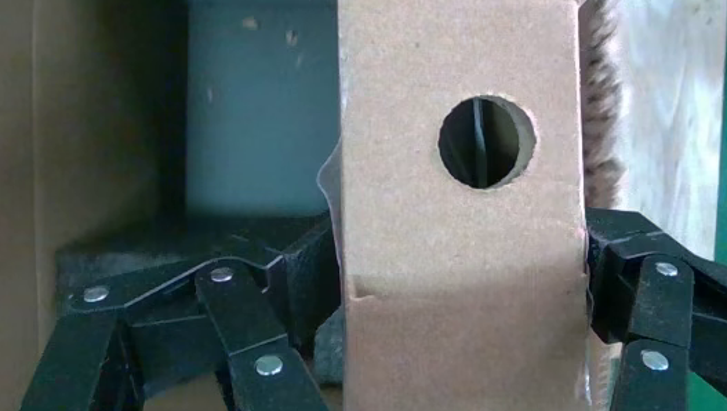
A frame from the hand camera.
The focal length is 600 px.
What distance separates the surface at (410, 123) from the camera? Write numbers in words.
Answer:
Twelve centimetres
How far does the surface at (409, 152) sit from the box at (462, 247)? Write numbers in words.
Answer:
Two centimetres
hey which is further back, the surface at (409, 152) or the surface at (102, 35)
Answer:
The surface at (102, 35)
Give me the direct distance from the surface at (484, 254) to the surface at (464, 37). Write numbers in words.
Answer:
Four centimetres
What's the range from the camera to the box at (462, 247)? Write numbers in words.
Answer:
Twelve centimetres
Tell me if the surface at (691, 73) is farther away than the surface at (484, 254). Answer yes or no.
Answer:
Yes
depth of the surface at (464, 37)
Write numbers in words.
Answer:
Twelve centimetres
